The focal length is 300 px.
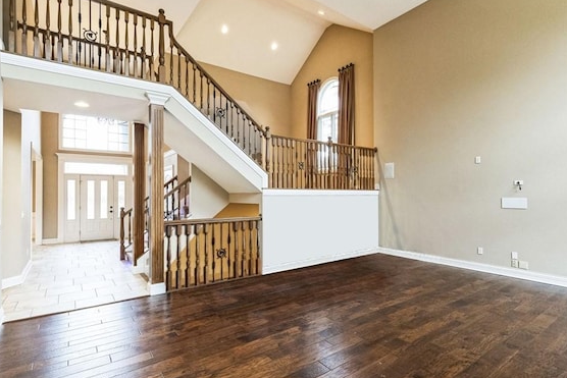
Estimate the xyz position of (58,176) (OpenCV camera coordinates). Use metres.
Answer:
(-6.65, -0.36, 8.71)

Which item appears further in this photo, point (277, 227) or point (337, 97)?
point (337, 97)

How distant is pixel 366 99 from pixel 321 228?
3658 mm

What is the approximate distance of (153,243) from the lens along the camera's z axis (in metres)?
3.95

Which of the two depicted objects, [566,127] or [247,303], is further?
[566,127]

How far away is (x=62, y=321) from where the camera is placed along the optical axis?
10.2 ft

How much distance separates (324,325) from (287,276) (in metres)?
1.94

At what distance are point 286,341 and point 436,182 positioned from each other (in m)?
4.60

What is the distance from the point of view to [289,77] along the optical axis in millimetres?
9691

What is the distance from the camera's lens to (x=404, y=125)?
21.1ft

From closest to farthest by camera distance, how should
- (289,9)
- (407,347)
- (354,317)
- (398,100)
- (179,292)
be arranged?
(407,347), (354,317), (179,292), (398,100), (289,9)

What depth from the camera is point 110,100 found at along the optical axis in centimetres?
399

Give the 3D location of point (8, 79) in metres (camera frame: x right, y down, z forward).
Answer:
(-3.02, -1.20, 3.25)

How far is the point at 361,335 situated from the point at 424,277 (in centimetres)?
252

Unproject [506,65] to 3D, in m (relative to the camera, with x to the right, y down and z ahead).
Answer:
(3.63, -2.01, 4.96)

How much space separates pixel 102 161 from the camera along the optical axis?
935 centimetres

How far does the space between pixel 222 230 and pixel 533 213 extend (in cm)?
483

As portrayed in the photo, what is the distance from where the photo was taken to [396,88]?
659 cm

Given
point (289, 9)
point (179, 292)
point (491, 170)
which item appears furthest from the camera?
point (289, 9)

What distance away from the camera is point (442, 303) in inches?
145

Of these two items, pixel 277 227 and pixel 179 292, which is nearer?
pixel 179 292

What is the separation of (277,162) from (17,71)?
11.9ft

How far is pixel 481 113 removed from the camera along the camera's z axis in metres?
5.24
